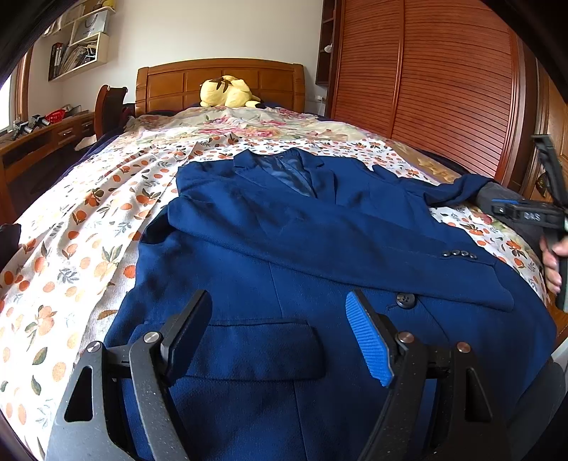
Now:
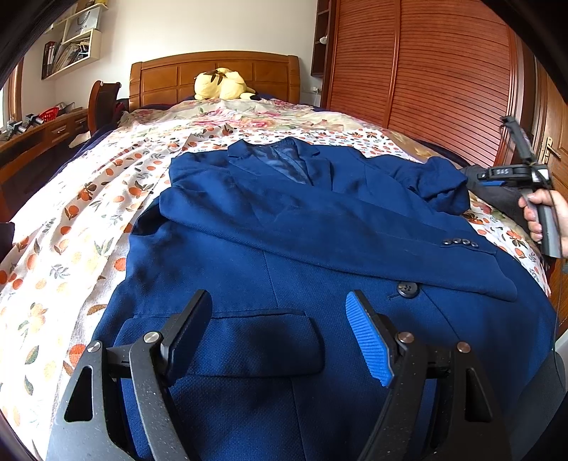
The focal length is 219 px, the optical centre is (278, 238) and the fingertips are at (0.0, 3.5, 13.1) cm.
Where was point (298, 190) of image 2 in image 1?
[302, 202]
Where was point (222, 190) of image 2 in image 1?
[229, 202]
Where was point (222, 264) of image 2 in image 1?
[230, 274]
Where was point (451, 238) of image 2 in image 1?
[450, 250]
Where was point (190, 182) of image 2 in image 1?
[197, 192]
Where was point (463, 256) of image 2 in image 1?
[461, 268]
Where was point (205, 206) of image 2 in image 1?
[213, 217]
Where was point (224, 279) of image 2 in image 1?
[232, 290]
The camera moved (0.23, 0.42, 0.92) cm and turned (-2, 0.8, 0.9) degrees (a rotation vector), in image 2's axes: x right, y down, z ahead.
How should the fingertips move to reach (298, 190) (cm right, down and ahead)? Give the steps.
Match in image 1: (302, 202)
Lens distortion: small
With the camera's turn undone = (302, 202) rotated by (2, -0.8, -0.9) degrees = (298, 194)
Shift in y = 194 - 190 = 4 px, too small to triangulate
Depth ≈ 30.6 cm
Right of the camera = (x - centre x) × depth / focal length = (298 - 278) × 30.6 / 219 = 2.8 cm
Down from the camera = (y - centre y) × depth / focal length = (190 - 238) × 30.6 / 219 = -6.7 cm
From the fingertips = (right, down, depth) - fingertips = (2.8, -6.7, 30.6) - (0.0, 3.5, 13.1) = (2.8, -10.2, 17.5) cm
Between the fingers? no
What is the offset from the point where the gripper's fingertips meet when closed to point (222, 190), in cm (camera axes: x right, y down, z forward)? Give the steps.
Match in image 1: (229, 202)
Lens distortion: small
With the camera's turn undone = (229, 202) rotated by (2, -0.8, -0.9) degrees = (225, 195)
Shift in y = 195 - 190 = 5 px, too small to triangulate
Depth ≈ 26.3 cm
Right of the camera ≈ -7.1 cm
Down from the camera ≈ -6.0 cm
From the fingertips = (right, down, depth) - fingertips = (-7.1, -6.0, 26.3) - (0.0, 3.5, 13.1) = (-7.1, -9.5, 13.2) cm
Between the fingers? no
